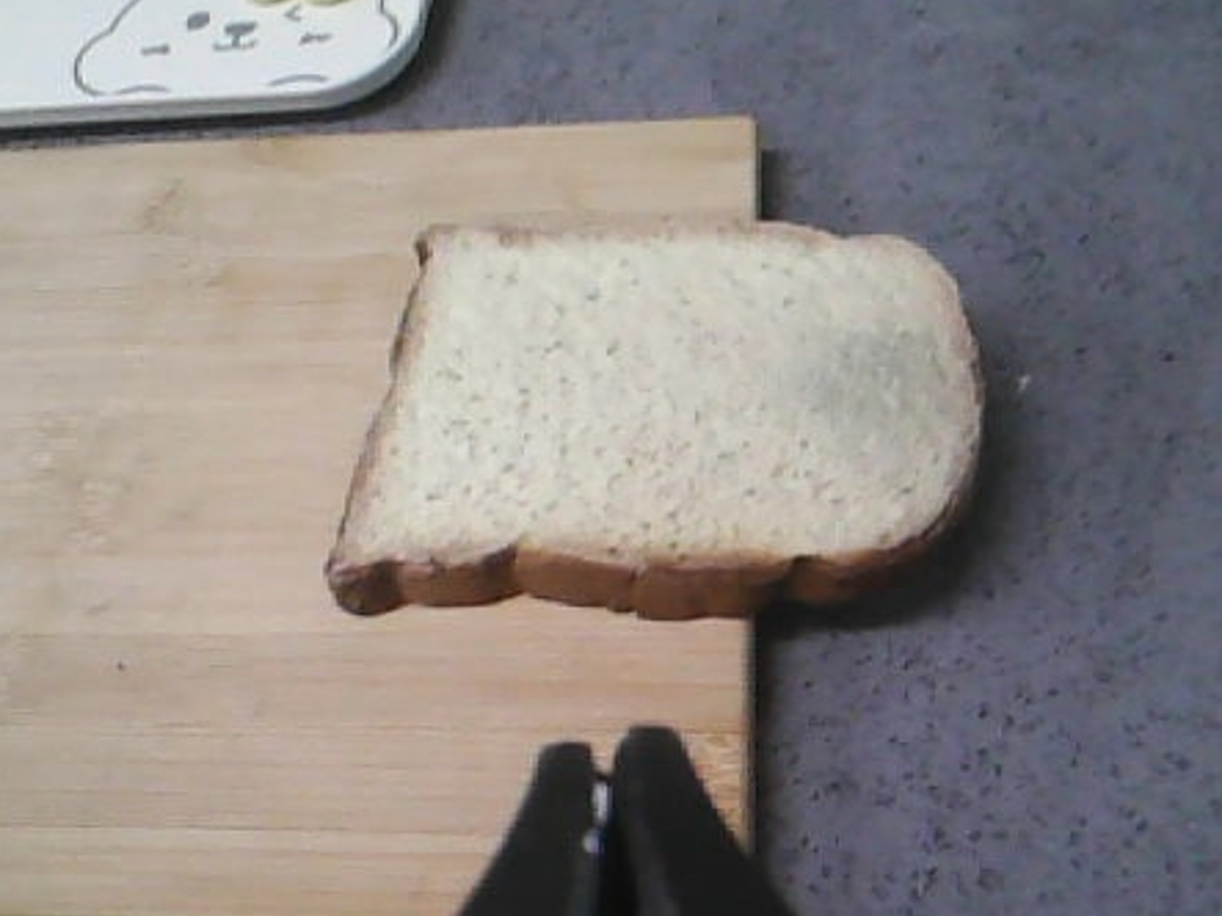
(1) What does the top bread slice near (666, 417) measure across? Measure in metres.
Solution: It's about 0.135 m across.
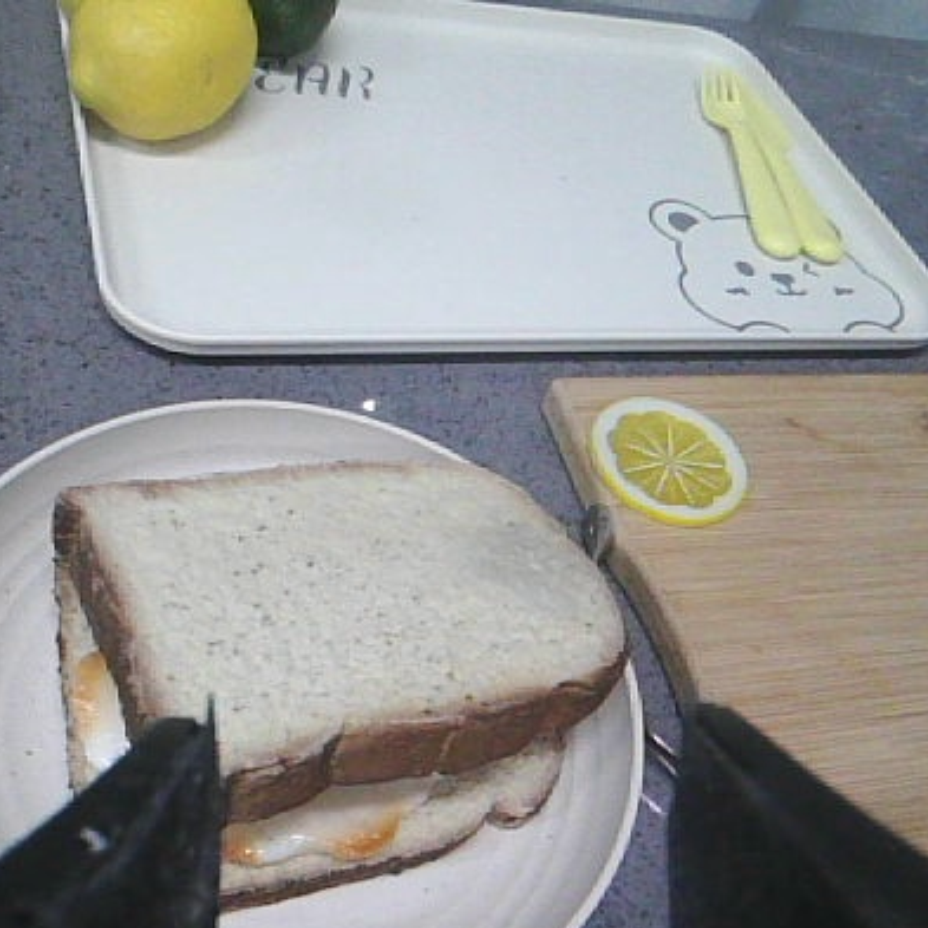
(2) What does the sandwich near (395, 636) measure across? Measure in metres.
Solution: It's about 0.145 m across.
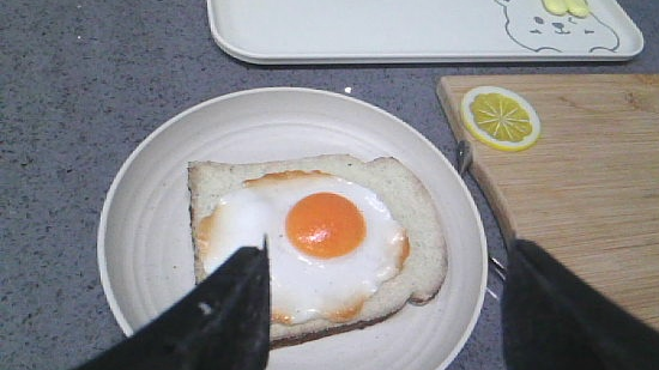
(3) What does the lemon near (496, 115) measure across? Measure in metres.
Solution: It's about 0.059 m across.
